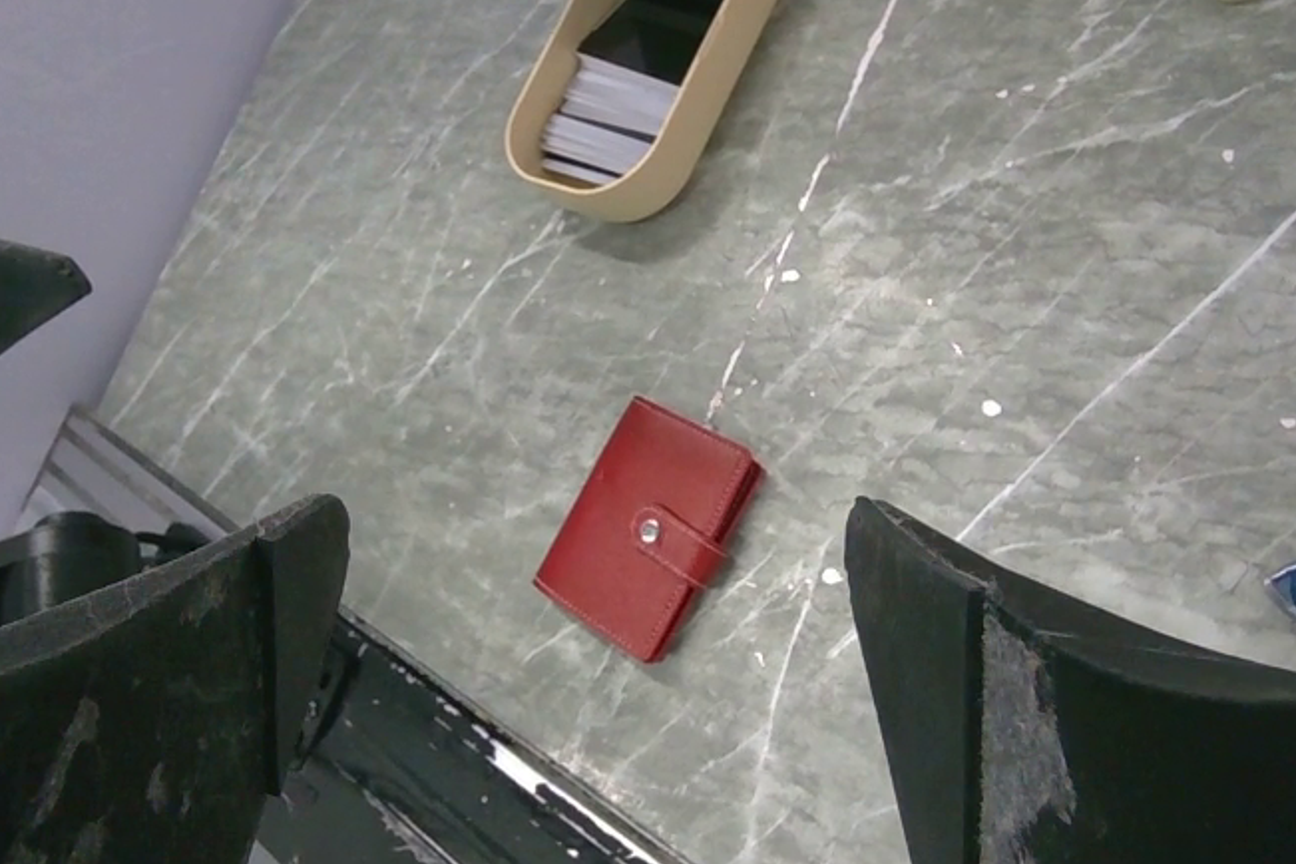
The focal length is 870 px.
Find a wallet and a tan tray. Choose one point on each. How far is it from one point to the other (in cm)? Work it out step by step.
Wallet: pixel (638, 552), depth ≈ 39.5 cm
Tan tray: pixel (638, 194), depth ≈ 43.3 cm
Difference in the image plane ≈ 17.3 cm
Depth difference = 43.3 − 39.5 = 3.8 cm
Distance = √(difference in the image plane² + depth difference²) = √(17.3² + 3.8²) = 17.7 cm
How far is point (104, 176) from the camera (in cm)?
64.7
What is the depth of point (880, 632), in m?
0.126
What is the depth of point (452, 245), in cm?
53.0
